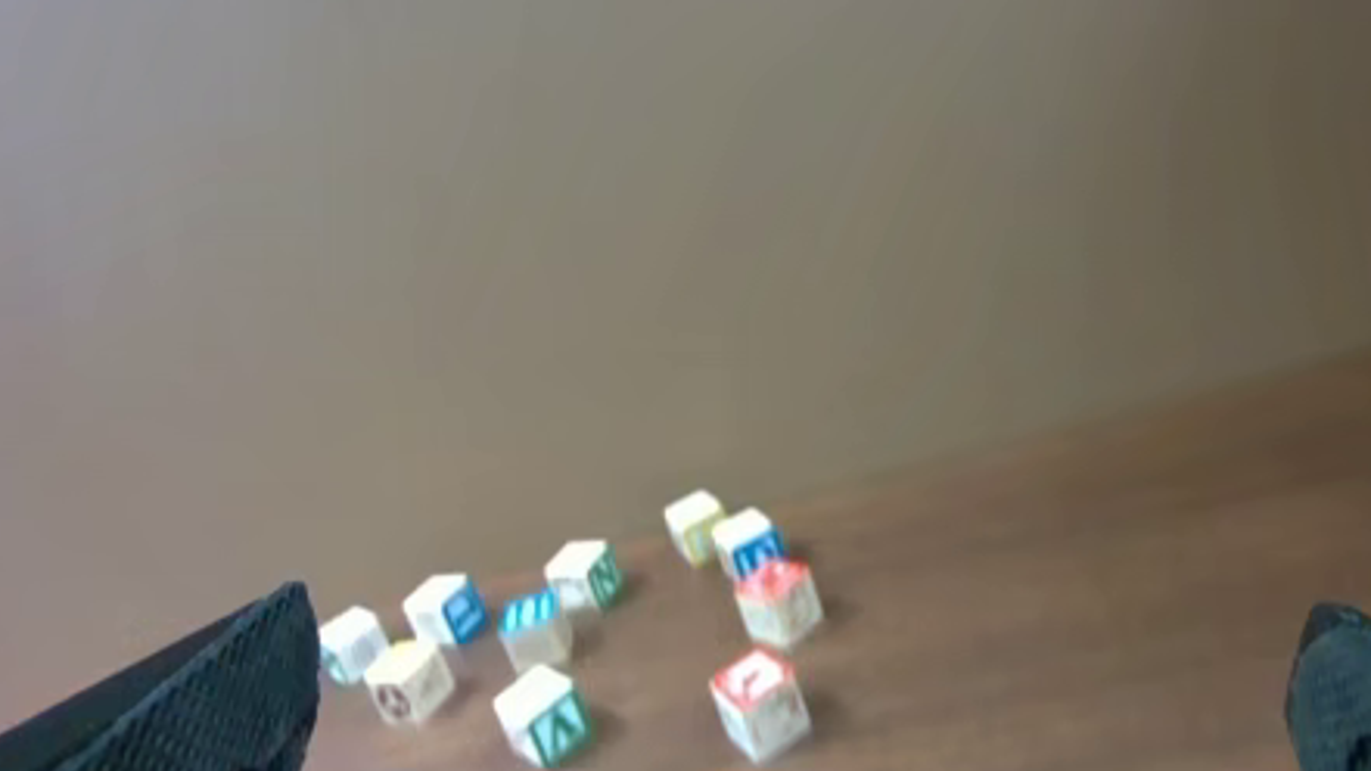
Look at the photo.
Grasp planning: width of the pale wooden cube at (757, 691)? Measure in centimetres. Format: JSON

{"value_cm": 3.7}

